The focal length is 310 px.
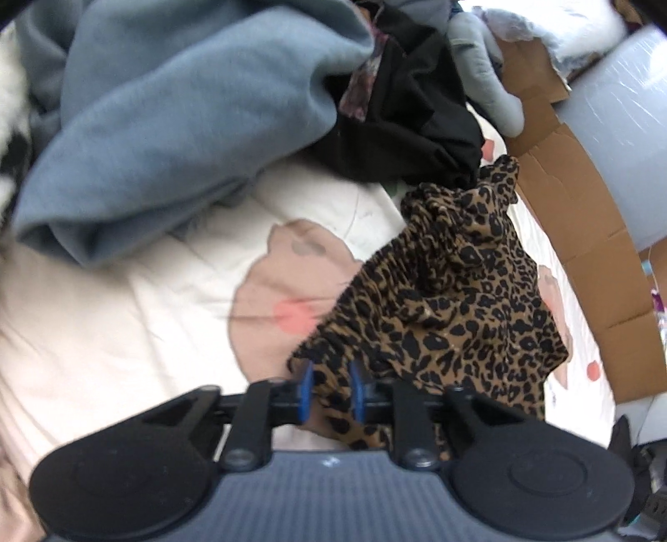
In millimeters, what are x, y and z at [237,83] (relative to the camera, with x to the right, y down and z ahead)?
(-55, -123, 146)

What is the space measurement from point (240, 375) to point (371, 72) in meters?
0.294

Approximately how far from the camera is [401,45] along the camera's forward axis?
25.0 centimetres

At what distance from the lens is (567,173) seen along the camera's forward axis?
52.5 cm

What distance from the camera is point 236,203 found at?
24.9 centimetres

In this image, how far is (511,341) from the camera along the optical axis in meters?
0.327

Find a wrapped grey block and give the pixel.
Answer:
(624,117)

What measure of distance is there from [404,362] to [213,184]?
7.87 inches

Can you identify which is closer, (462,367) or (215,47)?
(215,47)

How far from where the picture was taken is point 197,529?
0.116 feet

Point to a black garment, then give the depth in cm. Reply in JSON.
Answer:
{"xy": [408, 117], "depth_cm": 27.2}

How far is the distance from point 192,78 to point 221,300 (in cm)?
15.4

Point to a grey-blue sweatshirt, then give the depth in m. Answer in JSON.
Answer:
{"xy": [166, 104], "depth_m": 0.131}

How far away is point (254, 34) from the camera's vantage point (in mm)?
138

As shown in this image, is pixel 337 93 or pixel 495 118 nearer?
pixel 337 93

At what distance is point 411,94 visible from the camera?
24.6cm

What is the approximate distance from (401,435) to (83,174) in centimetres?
18.7

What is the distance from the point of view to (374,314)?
23.8 centimetres

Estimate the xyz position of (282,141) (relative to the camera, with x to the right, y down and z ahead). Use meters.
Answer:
(-0.034, -0.102, 0.193)

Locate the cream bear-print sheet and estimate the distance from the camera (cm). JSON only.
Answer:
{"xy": [125, 333], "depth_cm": 17.4}

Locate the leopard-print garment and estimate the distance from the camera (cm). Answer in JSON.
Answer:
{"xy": [450, 300], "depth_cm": 28.6}

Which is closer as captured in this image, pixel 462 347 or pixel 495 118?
pixel 462 347
